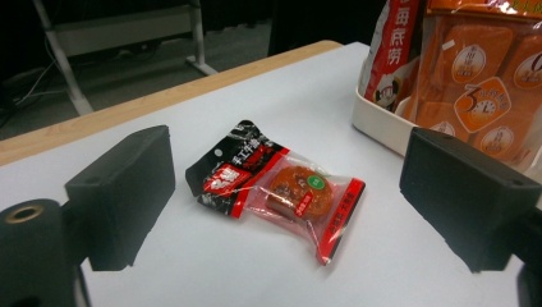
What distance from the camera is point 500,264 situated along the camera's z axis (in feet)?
0.223

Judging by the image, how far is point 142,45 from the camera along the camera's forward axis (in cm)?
196.3

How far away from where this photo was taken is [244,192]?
0.843 feet

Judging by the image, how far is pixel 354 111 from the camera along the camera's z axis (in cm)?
35.7

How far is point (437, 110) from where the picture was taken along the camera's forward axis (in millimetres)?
301

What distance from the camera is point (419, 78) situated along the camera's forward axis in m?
0.298

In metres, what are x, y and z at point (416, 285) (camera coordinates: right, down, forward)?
(0.116, 0.105, 0.220)

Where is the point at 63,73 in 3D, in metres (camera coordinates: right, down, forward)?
(-1.019, -0.394, 1.351)

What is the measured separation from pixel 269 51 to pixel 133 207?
1617 mm

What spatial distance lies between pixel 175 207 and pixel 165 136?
184mm

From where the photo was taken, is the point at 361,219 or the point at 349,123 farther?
the point at 349,123

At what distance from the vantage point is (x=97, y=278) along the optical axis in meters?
0.204

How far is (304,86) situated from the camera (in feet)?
1.492

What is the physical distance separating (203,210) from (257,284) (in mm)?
84

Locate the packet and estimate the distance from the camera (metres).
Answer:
(281, 184), 0.262 metres

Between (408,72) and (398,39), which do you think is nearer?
(398,39)

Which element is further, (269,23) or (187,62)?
(269,23)

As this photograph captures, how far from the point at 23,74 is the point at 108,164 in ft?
6.746
